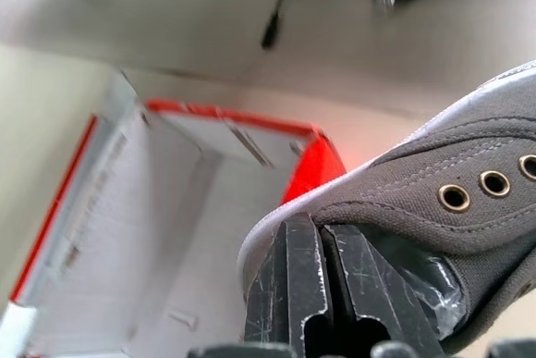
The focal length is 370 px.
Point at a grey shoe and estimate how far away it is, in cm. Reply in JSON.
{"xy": [486, 186], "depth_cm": 9.6}
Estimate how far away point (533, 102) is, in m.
0.103
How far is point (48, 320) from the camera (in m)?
0.253
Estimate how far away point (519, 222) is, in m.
0.093
